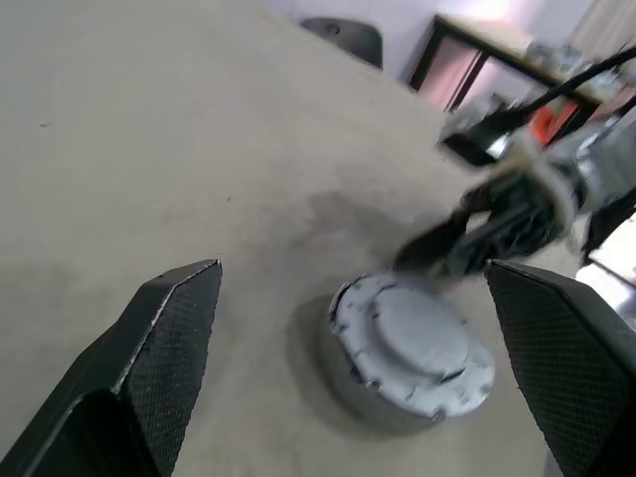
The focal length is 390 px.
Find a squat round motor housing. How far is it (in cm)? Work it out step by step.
Pixel: (404, 363)
Edges: (330, 306), (469, 411)
Apparent size = sqrt((469 - 330)^2 + (411 - 306)^2) = 174 px
Physical size: about 8.5 cm
Depth = focal length * physical size / apparent size = 390 * 8.5 / 174 = 19.1 cm
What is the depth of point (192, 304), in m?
0.083
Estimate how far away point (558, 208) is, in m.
0.246
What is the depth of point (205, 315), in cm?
9.2
